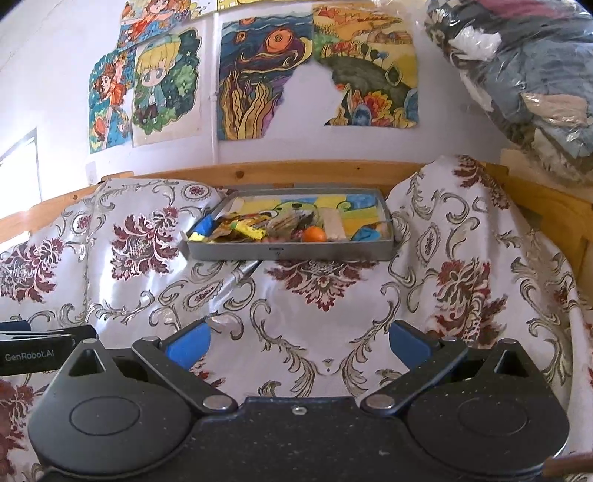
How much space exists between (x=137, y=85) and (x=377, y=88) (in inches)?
28.50

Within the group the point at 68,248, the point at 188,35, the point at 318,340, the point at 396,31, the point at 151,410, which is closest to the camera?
the point at 151,410

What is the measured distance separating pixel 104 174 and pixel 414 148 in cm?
99.5

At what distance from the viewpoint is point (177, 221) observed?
1.691ft

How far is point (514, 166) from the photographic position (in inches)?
19.08

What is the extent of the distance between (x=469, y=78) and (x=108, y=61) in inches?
43.31

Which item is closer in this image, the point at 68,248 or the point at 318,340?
the point at 318,340

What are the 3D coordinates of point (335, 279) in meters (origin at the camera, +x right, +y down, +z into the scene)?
(0.050, 0.033, 0.388)

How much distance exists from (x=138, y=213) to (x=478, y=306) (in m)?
0.600

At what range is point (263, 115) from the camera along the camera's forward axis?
0.651 metres

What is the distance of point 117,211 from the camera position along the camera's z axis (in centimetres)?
48.9

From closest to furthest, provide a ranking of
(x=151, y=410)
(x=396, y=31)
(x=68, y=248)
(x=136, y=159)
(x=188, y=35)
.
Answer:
1. (x=151, y=410)
2. (x=68, y=248)
3. (x=396, y=31)
4. (x=188, y=35)
5. (x=136, y=159)

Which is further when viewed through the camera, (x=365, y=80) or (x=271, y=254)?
(x=365, y=80)

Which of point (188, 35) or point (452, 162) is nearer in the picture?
point (452, 162)

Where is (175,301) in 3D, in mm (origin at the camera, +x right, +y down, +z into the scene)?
(-193, 70, 396)

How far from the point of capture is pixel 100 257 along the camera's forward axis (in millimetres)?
401

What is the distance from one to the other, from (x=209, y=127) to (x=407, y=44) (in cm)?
58.0

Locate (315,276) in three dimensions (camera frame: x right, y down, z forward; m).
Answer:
(0.022, 0.029, 0.403)

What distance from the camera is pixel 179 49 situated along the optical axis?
59.3cm

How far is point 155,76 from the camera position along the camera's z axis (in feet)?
2.072

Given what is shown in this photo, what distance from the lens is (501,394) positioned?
0.161 ft

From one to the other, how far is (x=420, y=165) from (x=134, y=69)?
90.6cm

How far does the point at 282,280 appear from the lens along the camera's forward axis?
41.1 cm
